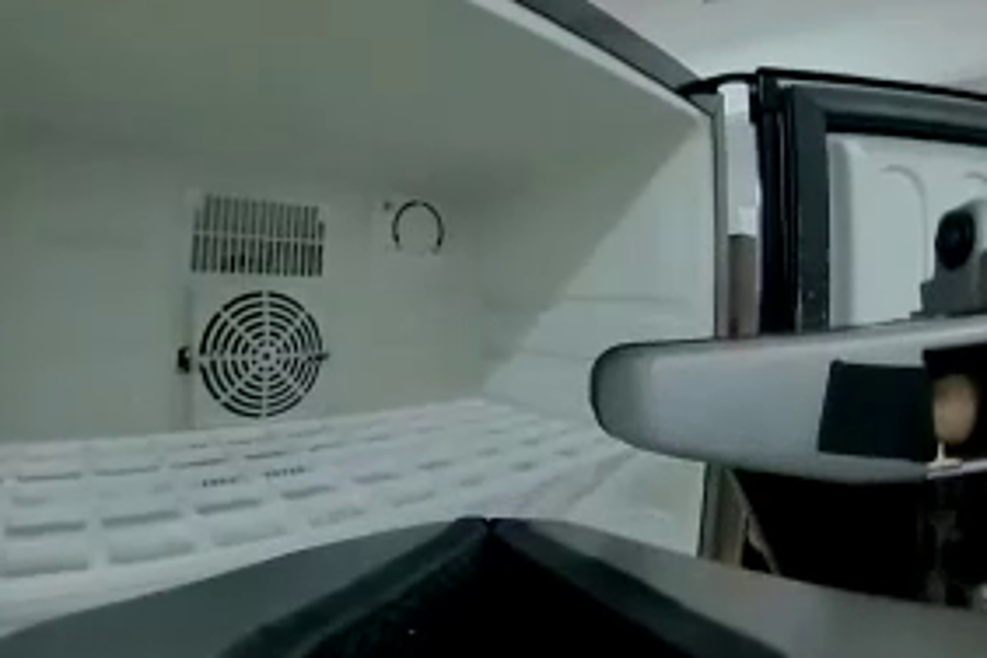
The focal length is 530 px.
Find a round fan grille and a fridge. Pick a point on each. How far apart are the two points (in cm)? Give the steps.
Round fan grille: at (260, 351), depth: about 31.7 cm
Fridge: at (145, 208), depth: about 28.0 cm
Offset across the image: about 10.7 cm
Depth offset = 31.7 - 28.0 = 3.7 cm
Total distance = sqrt(offset across the image^2 + depth offset^2) = sqrt(10.7^2 + 3.7^2) = 11.3 cm
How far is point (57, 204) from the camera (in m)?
0.247
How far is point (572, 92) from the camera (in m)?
0.257
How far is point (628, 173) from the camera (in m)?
0.329
